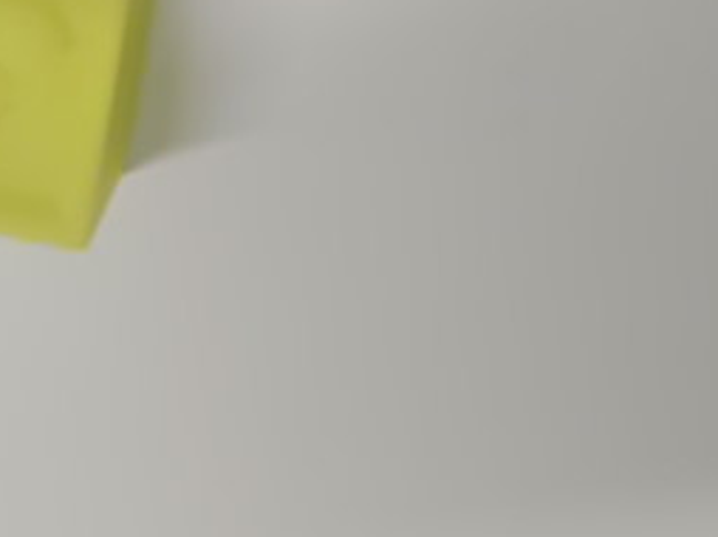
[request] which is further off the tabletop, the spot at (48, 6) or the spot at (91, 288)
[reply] the spot at (48, 6)
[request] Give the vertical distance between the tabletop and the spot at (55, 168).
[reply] 5.0 centimetres
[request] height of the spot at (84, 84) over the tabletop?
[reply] 5.0 centimetres
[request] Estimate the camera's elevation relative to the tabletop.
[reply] 31.5 centimetres
